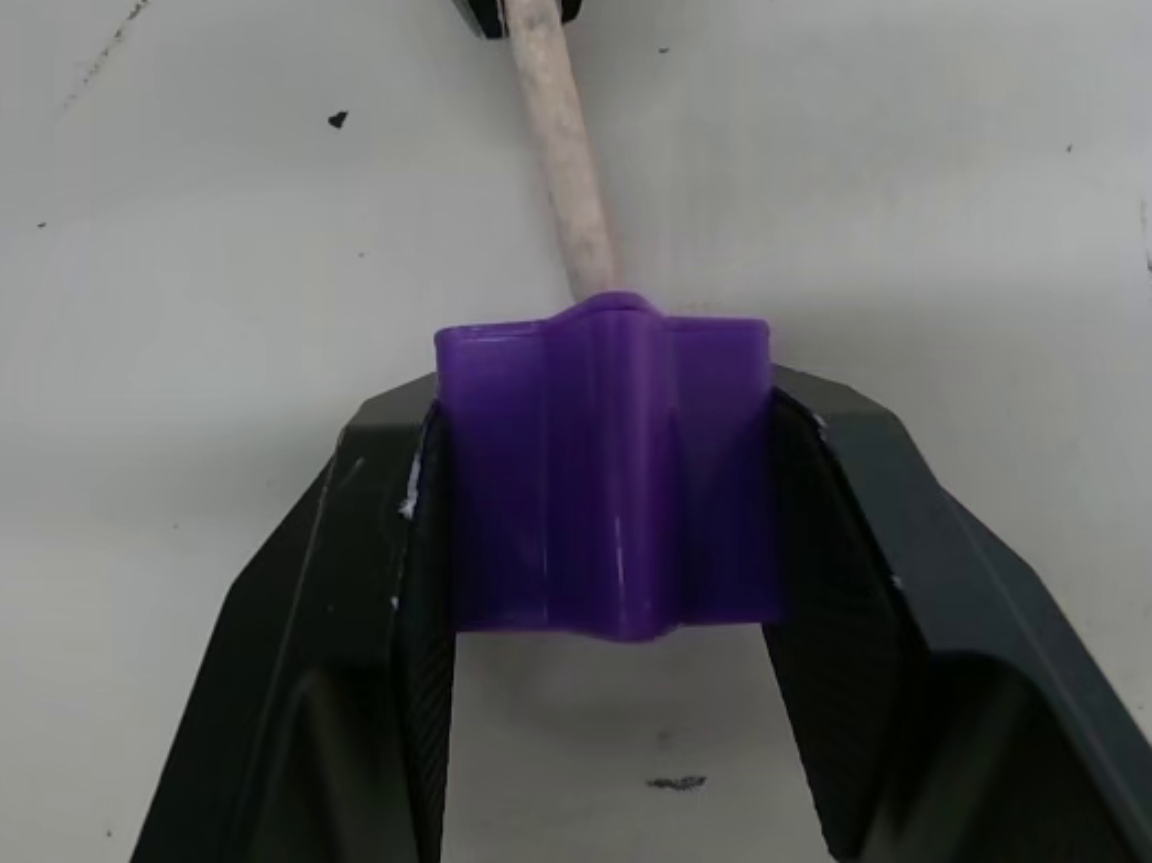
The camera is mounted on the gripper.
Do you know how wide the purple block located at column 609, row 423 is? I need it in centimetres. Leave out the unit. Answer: 2.9
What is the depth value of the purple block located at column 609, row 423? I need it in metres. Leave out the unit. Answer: 0.076
